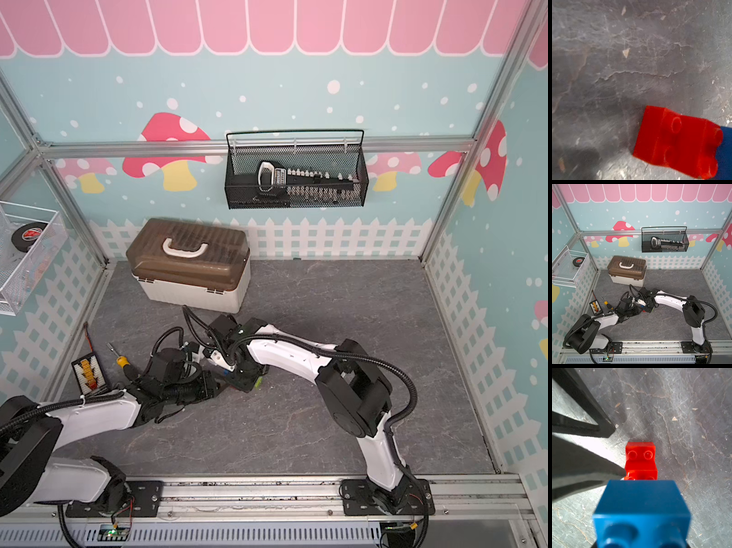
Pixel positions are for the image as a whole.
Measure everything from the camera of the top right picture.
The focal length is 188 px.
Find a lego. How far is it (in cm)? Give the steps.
Pixel: (678, 144)
Edge pixels: (639, 131), (715, 153)
Apparent span = √((715 - 639)² + (153 - 131)²) = 79 px
True span ≈ 5.0 cm
Distance = focal length · true span / apparent span = 188 · 5.0 / 79 = 11.9 cm
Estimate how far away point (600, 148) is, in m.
0.106
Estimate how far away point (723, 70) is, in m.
0.198
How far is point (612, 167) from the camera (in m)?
0.110
